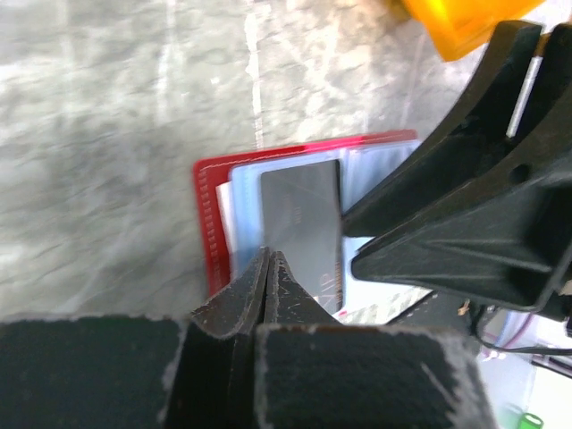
The picture puts the point at (223, 21) at a depth of 5 inches.
Measured from the camera, the point at (307, 186) is 7 inches away.
The point at (134, 47) sits 4 inches from the camera.
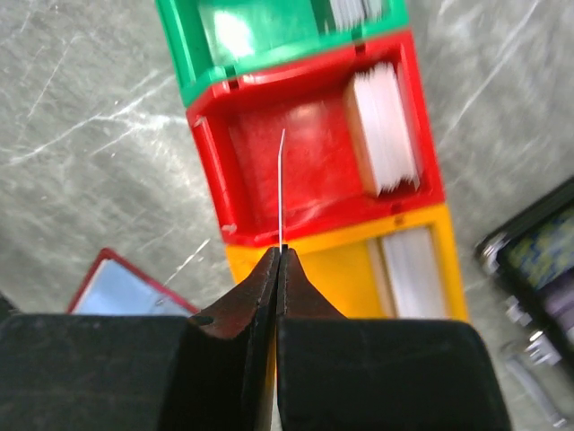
The picture puts the point at (511, 23) at a depth of 12 inches.
Measured from the camera, the point at (421, 177) is 10 inches away.
The point at (377, 63) sits 10 inches from the camera.
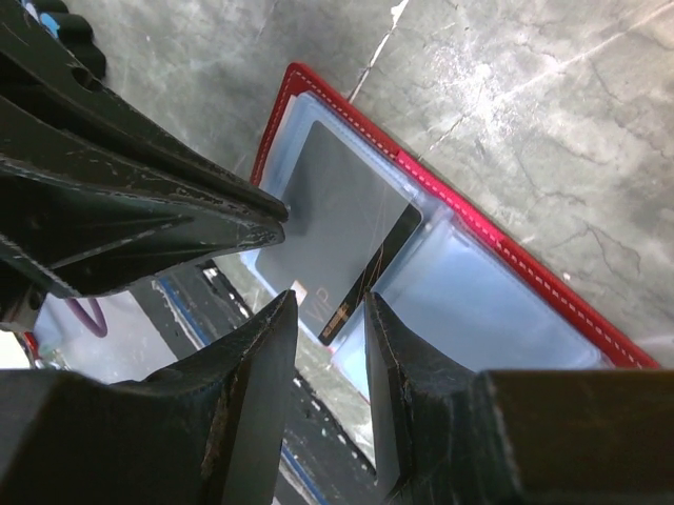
The picture puts the point at (144, 455) at a depth of 2 inches.
Measured from the camera, the point at (347, 318) is 7 inches away.
The point at (300, 217) sits 7 inches from the camera.
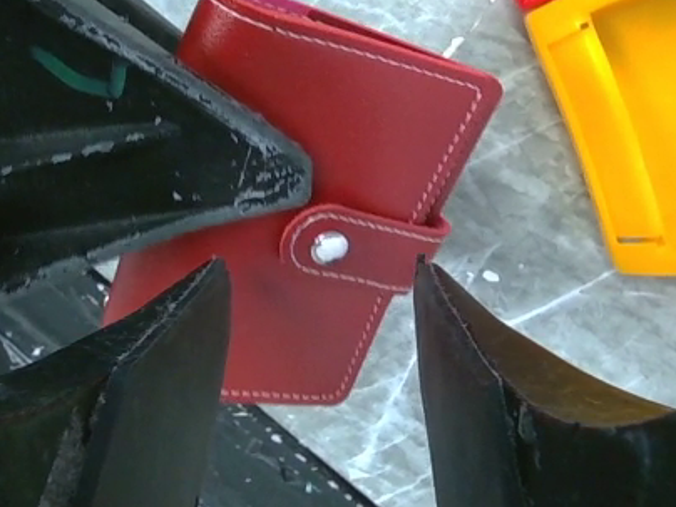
The picture puts the point at (544, 179) at a depth of 12 inches.
Measured from the camera, the point at (397, 435) is 14 inches away.
The point at (598, 317) sits 13 inches from the camera.
